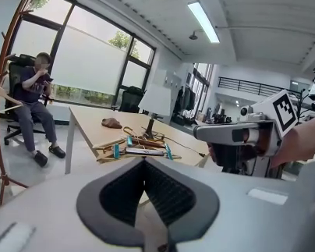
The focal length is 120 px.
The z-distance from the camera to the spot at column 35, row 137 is 4.1 ft.
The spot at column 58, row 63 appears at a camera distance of 5.3 ft.
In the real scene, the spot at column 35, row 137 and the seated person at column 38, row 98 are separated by 2.1 ft, point to point.
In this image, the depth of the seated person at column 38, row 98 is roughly 3.5 ft.
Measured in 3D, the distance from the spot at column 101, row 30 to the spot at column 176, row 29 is 6.3 ft.
